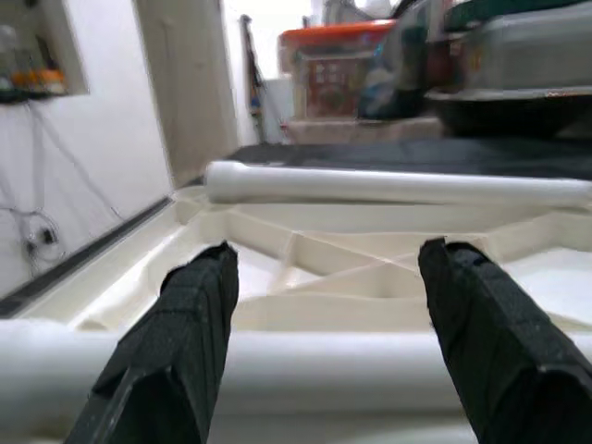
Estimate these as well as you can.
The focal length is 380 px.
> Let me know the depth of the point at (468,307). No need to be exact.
3 inches
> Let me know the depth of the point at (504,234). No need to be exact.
12 inches
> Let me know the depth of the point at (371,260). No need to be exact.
11 inches
